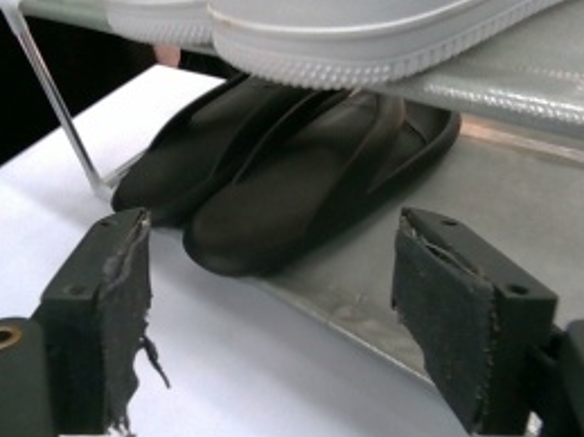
please estimate depth for the slippers at pixel (296, 183)
Give it in cm.

About 37.6 cm.

Tell me the distance from the viewpoint to the point at (449, 372). Give it in cm.

Maybe 8.9 cm.

The point at (542, 16) and the point at (465, 255): which is further from the camera?

The point at (542, 16), it's more distant.

